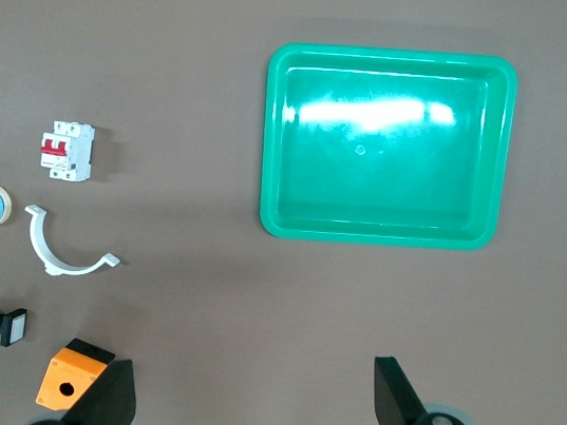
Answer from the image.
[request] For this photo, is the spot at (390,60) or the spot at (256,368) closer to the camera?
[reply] The spot at (390,60), by the look of it.
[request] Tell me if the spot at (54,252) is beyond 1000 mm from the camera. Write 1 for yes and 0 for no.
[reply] 0
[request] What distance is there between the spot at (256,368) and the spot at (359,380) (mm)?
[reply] Close to 163 mm.
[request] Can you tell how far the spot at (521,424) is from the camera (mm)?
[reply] I'd estimate 645 mm.
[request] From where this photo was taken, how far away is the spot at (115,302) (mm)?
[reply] The depth is 624 mm.
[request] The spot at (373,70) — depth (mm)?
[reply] Roughly 564 mm from the viewpoint.
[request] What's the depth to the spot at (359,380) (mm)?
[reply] Maybe 637 mm.
